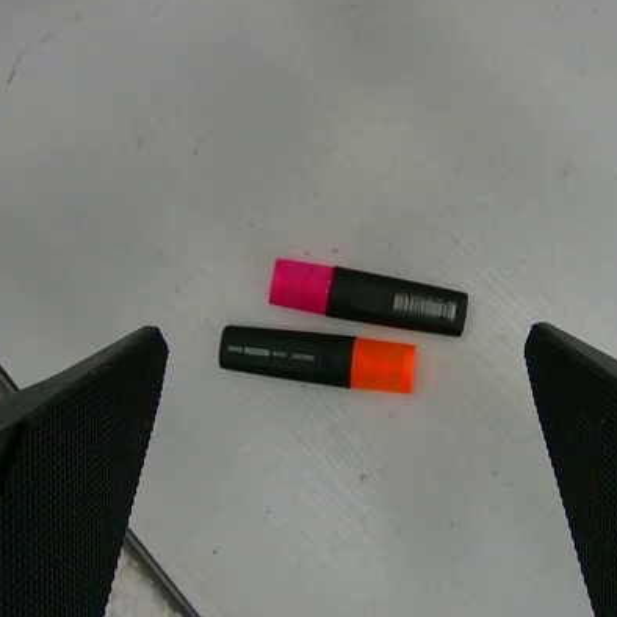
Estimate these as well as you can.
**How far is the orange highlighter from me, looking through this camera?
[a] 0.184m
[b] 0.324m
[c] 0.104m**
[b]

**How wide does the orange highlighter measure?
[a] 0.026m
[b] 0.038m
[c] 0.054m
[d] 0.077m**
[a]

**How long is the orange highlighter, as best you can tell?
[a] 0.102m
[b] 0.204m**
[a]

